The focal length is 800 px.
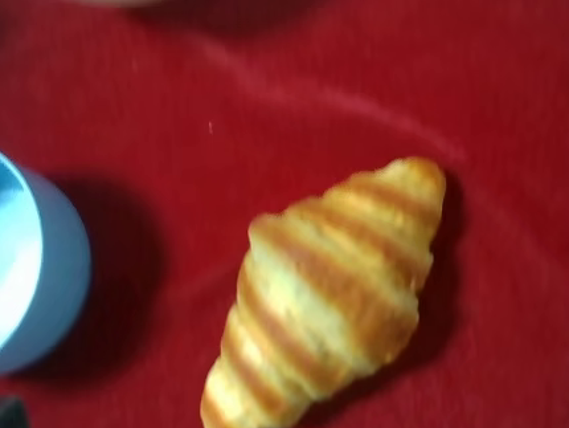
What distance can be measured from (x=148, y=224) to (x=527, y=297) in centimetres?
18.5

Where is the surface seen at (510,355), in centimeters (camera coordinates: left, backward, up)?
(-9.7, -34.3, -6.1)

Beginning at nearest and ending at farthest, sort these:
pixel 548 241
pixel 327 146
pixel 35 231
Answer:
pixel 548 241 < pixel 327 146 < pixel 35 231

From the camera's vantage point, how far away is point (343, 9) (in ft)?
1.304

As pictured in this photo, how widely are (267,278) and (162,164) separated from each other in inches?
4.28

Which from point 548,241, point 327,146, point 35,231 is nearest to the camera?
point 548,241

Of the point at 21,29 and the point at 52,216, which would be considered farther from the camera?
the point at 21,29

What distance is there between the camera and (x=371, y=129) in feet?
1.248

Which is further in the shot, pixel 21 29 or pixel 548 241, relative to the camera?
pixel 21 29

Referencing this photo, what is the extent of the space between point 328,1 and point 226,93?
2.64 inches

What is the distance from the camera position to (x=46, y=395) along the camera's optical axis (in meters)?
0.404

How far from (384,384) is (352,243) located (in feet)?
0.238

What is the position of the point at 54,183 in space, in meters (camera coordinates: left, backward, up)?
(0.119, -0.425, 0.016)

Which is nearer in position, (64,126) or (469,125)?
(469,125)

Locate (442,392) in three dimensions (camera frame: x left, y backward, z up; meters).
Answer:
(-0.069, -0.348, -0.078)

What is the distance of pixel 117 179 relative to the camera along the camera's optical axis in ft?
1.360

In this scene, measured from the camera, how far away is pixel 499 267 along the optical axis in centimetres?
35.1

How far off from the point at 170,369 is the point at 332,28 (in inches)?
7.19

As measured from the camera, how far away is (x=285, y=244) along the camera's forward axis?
329mm

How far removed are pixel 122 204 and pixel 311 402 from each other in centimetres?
13.8

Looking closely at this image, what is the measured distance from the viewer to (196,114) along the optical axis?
409 mm

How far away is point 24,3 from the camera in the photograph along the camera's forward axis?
45.3cm

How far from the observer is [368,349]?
12.77 inches
